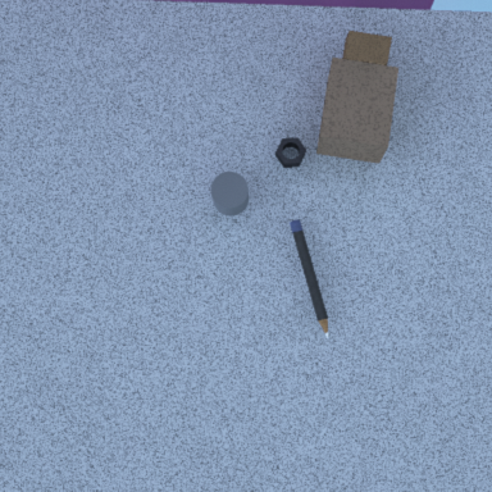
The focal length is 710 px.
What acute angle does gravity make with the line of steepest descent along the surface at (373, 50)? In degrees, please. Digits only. 69
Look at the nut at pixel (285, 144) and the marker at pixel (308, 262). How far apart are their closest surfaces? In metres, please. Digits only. 0.068
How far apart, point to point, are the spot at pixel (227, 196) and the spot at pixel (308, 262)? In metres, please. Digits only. 0.121
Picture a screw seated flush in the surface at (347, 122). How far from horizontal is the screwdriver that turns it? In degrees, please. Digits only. 90
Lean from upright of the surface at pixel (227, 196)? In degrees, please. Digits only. 90
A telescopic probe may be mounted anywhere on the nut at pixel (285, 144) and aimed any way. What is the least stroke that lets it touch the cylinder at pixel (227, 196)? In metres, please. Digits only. 0.053
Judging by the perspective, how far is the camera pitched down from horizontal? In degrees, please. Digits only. 79
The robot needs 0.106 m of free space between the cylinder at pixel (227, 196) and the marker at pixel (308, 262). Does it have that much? no
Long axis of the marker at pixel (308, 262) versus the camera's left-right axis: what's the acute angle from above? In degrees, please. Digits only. 75
